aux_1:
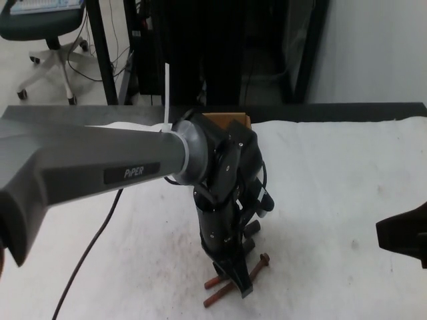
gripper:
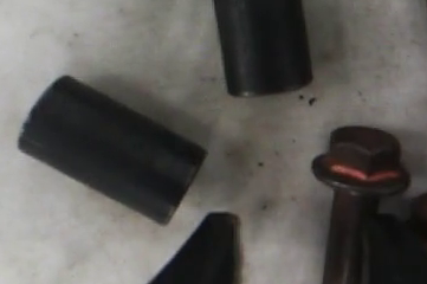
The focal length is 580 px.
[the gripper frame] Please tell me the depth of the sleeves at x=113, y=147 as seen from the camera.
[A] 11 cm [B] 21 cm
[A] 11 cm
